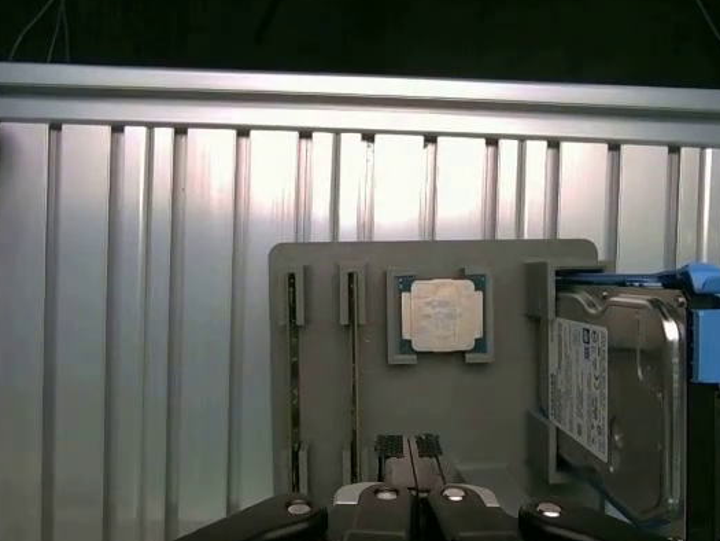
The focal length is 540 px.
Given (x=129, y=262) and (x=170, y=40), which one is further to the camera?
(x=170, y=40)

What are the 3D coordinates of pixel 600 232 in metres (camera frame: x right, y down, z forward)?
(0.155, -0.024, 0.347)

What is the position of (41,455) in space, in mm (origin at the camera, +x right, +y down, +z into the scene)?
(-203, 118, 339)

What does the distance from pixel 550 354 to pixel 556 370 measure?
0.035ft

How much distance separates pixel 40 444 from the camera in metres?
0.34

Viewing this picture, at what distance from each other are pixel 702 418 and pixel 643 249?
18.0 cm

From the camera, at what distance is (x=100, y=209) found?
0.34 metres

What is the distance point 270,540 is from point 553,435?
0.25m

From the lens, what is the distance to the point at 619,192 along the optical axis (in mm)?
349

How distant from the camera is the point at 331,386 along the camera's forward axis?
0.33 m

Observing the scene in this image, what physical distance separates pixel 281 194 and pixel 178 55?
3.194 ft

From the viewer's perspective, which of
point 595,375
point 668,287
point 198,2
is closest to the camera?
point 668,287

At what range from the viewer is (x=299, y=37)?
1155 millimetres

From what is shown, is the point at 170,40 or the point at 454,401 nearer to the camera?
the point at 454,401

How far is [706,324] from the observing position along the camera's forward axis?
0.611 feet

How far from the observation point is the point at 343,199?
345mm

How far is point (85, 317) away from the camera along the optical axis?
341 millimetres

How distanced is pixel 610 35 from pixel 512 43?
0.744 ft

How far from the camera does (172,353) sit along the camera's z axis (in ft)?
1.12

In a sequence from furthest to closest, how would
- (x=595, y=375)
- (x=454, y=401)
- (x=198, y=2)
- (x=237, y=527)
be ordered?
(x=198, y=2), (x=454, y=401), (x=595, y=375), (x=237, y=527)

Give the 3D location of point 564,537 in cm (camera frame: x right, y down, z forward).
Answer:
(3.7, 4.8, 9.4)

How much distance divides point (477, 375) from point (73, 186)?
0.927 feet
